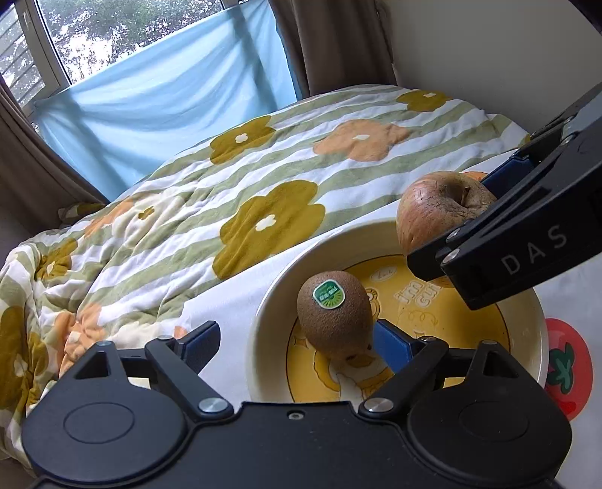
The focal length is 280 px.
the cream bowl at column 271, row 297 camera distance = 0.201 metres
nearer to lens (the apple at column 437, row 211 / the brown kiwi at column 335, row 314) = the apple
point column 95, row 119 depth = 1.001 metres
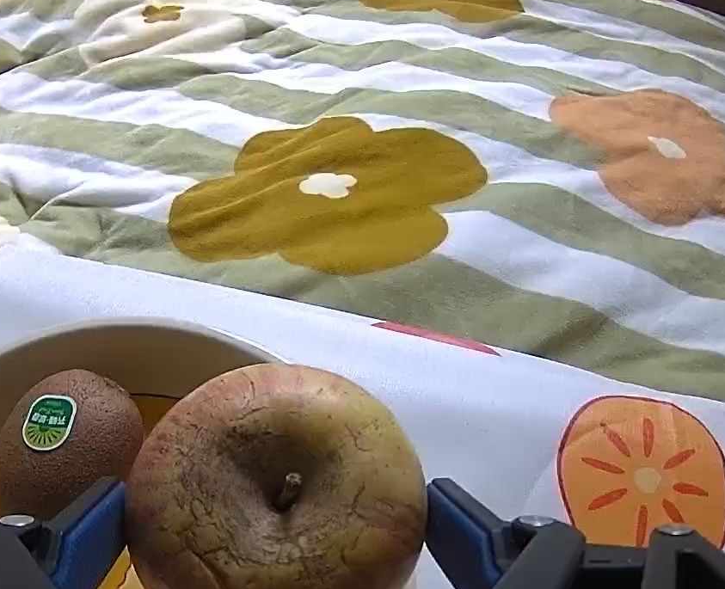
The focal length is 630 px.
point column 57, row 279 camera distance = 0.297 metres
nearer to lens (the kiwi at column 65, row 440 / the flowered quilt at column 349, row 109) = the kiwi
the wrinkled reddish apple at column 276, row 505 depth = 0.119 metres
